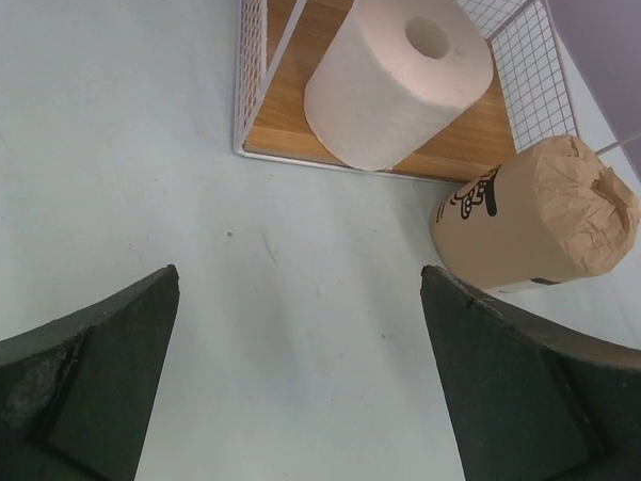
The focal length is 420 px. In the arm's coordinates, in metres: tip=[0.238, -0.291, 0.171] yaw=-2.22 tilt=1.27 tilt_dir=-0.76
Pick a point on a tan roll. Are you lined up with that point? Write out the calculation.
Tan roll: pixel (551, 217)
Spot straight below the gripper: (219, 332)
Gap right in the image ≈ 0.196 m
Gap up in the image ≈ 0.068 m
Image right, in the arm's axes = (cos(yaw), sin(yaw)) = (cos(-2.22), sin(-2.22)) = (-0.605, -0.797)
Image up, in the arm's axes = (-sin(yaw), cos(yaw)) = (0.797, -0.605)
Move = gap right × image right + gap up × image up = 0.196 × (-0.605, -0.797) + 0.068 × (0.797, -0.605) = (-0.064, -0.197) m
New position = tip + move = (0.238, -0.291) + (-0.064, -0.197) = (0.174, -0.488) m
Length of the move = √((-0.064)² + (-0.197)²) = 0.207 m
Lined up (within 0.02 m)? 0.207 ≥ 0.02, so no
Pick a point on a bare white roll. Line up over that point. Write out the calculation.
Bare white roll: pixel (404, 65)
Spot straight below the gripper: (219, 332)
Gap right in the image ≈ 0.087 m
Gap up in the image ≈ 0.158 m
Image right, in the arm's axes = (cos(yaw), sin(yaw)) = (cos(-2.22), sin(-2.22)) = (-0.605, -0.797)
Image up, in the arm's axes = (-sin(yaw), cos(yaw)) = (0.797, -0.605)
Move = gap right × image right + gap up × image up = 0.087 × (-0.605, -0.797) + 0.158 × (0.797, -0.605) = (0.073, -0.165) m
New position = tip + move = (0.238, -0.291) + (0.073, -0.165) = (0.311, -0.456) m
Length of the move = √(0.073² + (-0.165)²) = 0.180 m
Already lined up (within 0.02 m)? 0.180 ≥ 0.02, so no
